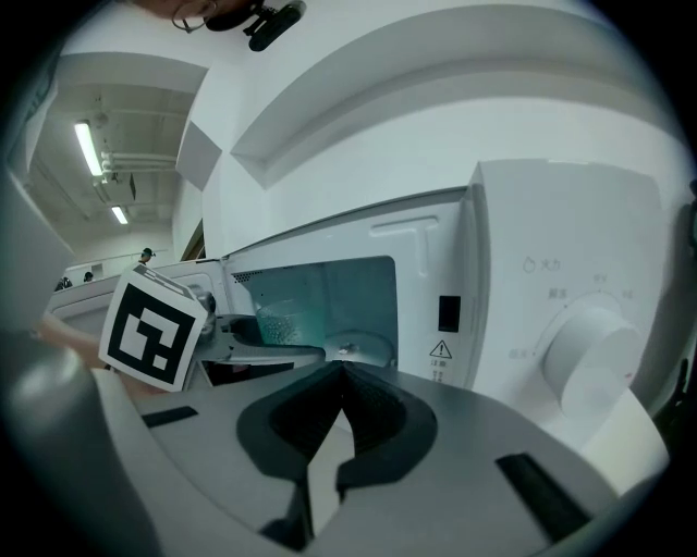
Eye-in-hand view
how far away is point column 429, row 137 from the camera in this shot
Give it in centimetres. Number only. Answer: 28.7
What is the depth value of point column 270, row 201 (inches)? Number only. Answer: 24.2
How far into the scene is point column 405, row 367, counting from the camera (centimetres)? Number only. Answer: 10.4
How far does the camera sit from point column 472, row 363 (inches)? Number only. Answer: 2.4
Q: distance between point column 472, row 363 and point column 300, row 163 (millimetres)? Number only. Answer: 661
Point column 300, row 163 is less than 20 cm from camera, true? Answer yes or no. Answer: no
